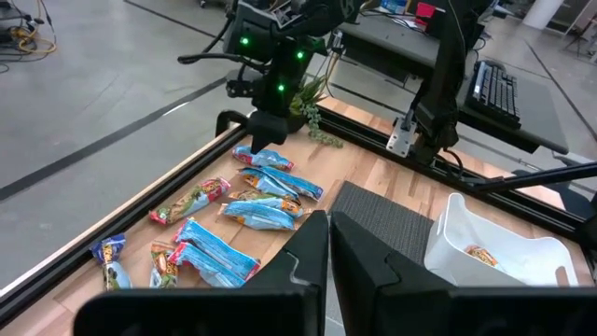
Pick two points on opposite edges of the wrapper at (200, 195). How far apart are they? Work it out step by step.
Physical span ~ 12.5 cm
Opposite edges: (157, 221), (226, 181)
Apparent span = sqrt((226 - 157)**2 + (221 - 181)**2) = 80 px
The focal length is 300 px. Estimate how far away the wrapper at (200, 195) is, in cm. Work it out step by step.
Distance = focal length * physical span / apparent span = 300 * 12.5 / 80 = 46.9 cm
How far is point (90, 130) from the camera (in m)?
1.789
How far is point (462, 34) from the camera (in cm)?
51.4
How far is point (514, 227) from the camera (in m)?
0.622
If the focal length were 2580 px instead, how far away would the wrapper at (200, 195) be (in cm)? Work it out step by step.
Distance = focal length * physical span / apparent span = 2580 * 12.5 / 80 = 403.1 cm
